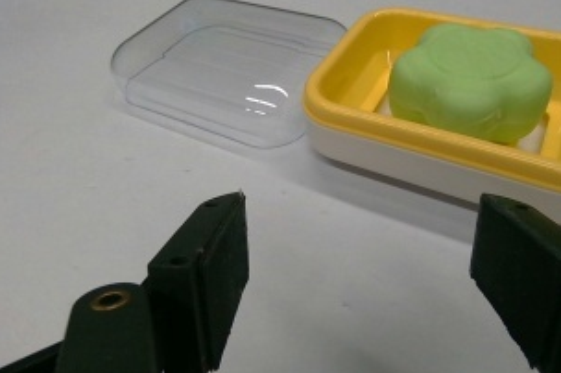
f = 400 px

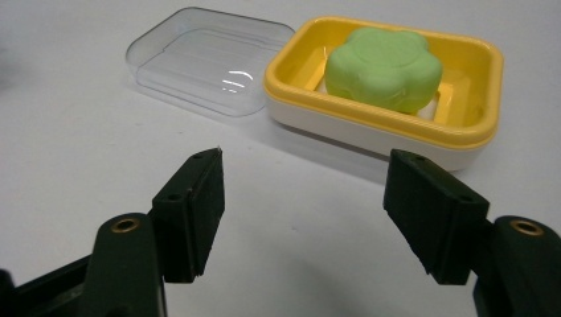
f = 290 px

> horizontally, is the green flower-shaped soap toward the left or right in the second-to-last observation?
right
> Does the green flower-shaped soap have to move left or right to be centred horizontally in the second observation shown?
left
